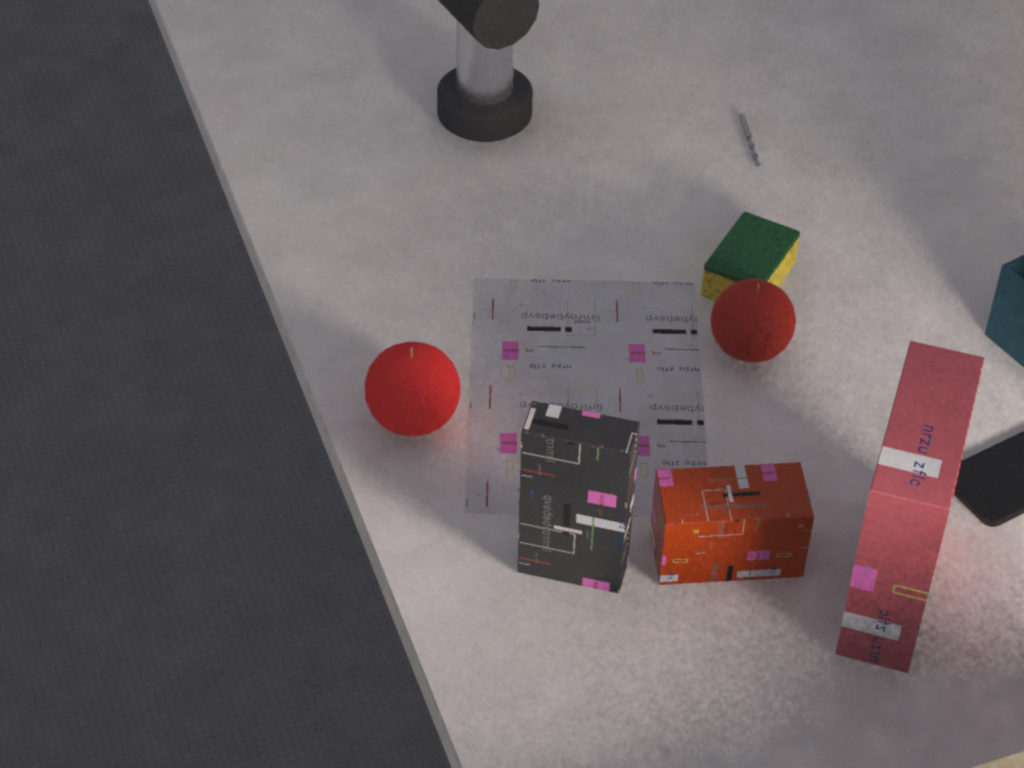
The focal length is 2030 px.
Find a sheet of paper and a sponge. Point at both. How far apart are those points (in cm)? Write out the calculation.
Sheet of paper: pixel (583, 368), depth ≈ 184.8 cm
Sponge: pixel (750, 255), depth ≈ 190.0 cm
Gap in the image plane ≈ 19.0 cm
Depth gap = 190.0 − 184.8 = 5.2 cm
Straight-line distance = √(gap in the image plane² + depth gap²) = √(19.0² + 5.2²) = 19.7 cm
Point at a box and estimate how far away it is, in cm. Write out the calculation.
Position in the image: (730, 523)
Opposite edges: (650, 527), (813, 519)
Span in the image = √((813 − 650)² + (527 − 519)²) = 163 px
Physical span ≈ 13.6 cm
Depth = focal length × physical span ÷ span in the image = 2030 × 13.6 ÷ 163 = 169.4 cm
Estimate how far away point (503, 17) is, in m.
1.98
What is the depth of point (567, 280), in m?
1.93
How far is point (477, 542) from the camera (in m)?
1.70
